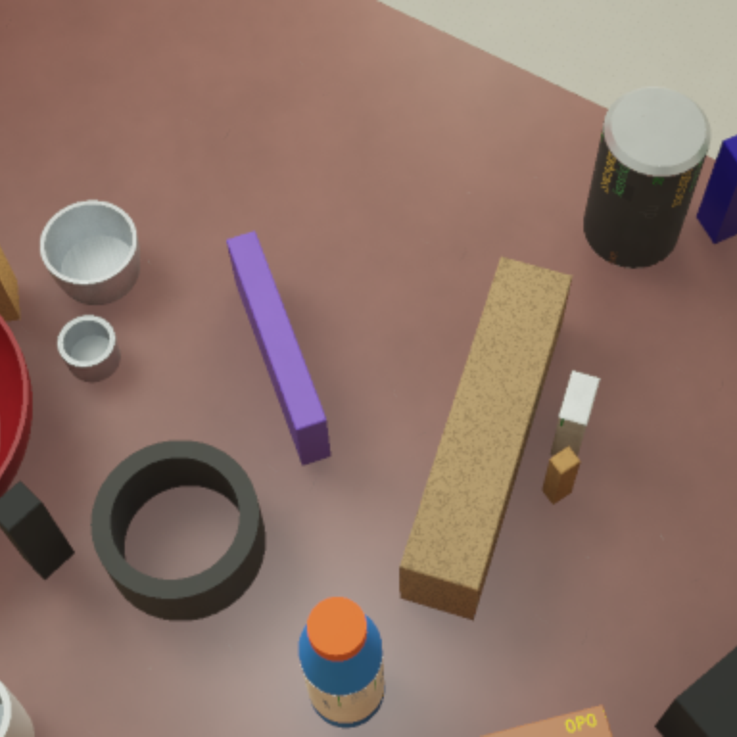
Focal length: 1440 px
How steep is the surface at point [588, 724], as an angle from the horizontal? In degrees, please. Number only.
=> 0
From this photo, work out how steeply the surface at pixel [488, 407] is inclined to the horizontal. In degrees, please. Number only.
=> 0
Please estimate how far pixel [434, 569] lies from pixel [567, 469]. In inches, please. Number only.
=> 4.1
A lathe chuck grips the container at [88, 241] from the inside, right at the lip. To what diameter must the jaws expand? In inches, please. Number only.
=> 2.3
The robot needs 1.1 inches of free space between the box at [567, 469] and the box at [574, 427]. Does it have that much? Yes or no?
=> no
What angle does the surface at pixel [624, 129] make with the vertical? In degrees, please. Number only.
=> 90
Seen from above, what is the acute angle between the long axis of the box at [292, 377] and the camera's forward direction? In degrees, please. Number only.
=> 17
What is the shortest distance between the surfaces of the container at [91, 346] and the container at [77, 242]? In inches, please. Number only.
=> 0.7
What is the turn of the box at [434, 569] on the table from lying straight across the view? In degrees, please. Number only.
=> 72
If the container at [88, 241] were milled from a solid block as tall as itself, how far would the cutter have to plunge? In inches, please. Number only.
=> 1.4
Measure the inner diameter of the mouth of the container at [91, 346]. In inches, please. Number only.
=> 1.2
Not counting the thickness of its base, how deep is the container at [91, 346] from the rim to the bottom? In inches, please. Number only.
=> 0.8
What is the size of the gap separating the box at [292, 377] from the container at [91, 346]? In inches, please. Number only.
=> 3.4
